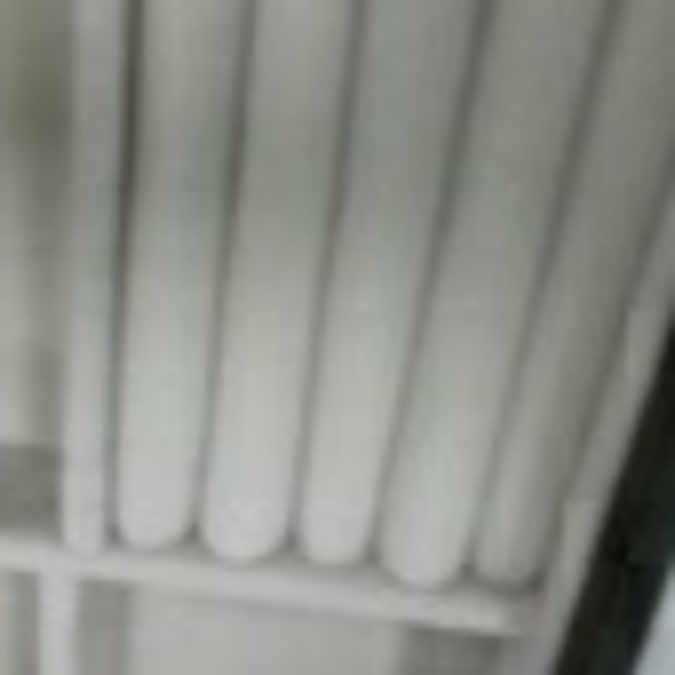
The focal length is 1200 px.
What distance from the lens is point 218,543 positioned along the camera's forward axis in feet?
0.446

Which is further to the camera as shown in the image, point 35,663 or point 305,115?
point 35,663

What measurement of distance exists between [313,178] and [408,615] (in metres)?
0.053

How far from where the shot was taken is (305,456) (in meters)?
0.132

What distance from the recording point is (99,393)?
12.5 cm

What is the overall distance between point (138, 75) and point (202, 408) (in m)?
0.036

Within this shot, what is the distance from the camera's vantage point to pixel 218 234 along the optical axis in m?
0.119

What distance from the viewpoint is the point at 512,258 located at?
11.6cm

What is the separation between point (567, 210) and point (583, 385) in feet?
0.062

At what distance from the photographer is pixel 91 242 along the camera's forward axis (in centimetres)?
11.7

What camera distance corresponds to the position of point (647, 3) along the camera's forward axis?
10.3 cm

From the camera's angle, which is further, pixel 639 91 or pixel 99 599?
pixel 99 599

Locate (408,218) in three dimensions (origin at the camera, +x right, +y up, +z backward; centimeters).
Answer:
(0.7, 1.1, -11.5)

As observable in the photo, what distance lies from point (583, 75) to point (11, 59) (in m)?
0.058

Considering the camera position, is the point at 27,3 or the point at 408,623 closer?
the point at 27,3

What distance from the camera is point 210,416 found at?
129mm

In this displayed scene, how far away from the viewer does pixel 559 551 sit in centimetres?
12.7

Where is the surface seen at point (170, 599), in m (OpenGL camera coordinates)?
(-0.022, -0.035, -0.161)

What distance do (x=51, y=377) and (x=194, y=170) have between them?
0.040 metres

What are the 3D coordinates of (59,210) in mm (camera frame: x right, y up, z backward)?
(-30, 14, -133)

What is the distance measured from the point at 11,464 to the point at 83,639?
0.023 m
